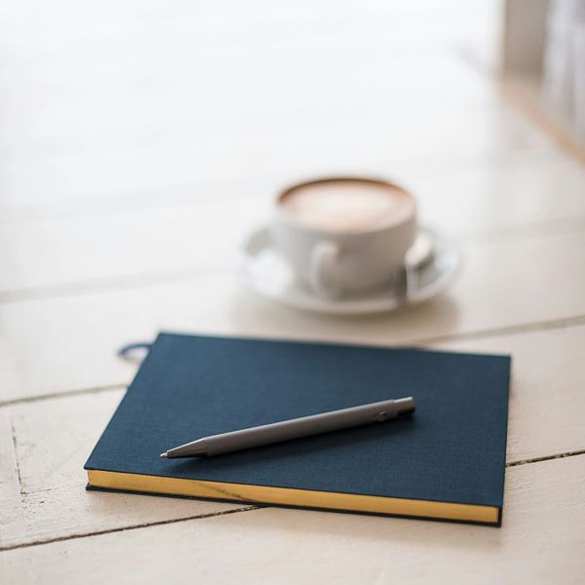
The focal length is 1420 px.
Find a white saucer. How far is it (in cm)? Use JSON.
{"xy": [369, 301], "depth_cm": 93.6}
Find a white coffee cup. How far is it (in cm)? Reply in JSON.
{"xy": [344, 232], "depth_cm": 91.7}
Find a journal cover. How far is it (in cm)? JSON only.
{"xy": [328, 462], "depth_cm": 78.4}
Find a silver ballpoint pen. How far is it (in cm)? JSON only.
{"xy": [293, 429], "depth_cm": 80.1}
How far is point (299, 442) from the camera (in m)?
0.803
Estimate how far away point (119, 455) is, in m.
0.796
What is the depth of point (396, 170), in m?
1.224
